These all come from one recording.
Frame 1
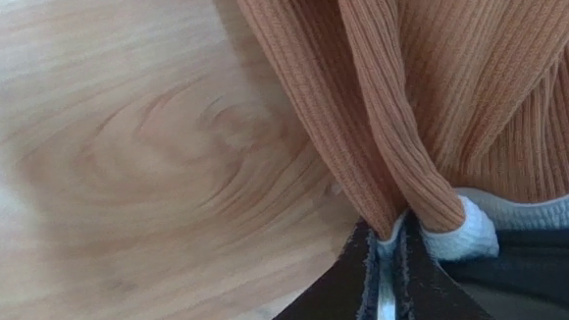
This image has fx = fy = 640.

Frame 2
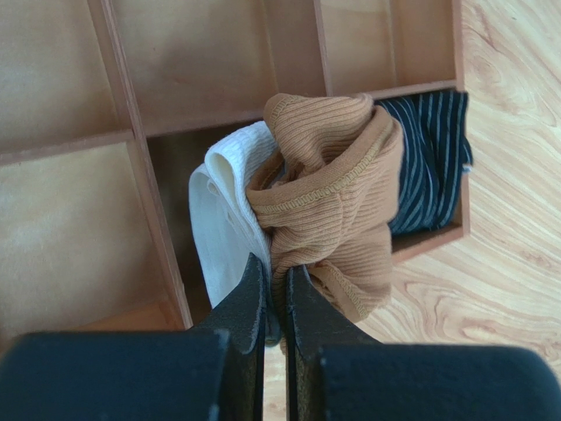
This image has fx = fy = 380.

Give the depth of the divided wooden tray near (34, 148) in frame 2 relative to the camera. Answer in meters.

0.158 m

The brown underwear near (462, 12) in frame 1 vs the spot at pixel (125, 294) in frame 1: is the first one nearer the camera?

yes

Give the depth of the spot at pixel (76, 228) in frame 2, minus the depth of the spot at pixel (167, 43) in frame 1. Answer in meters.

0.047 m

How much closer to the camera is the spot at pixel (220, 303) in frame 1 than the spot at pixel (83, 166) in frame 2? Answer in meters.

0.027 m

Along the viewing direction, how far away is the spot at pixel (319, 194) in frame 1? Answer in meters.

0.146 m

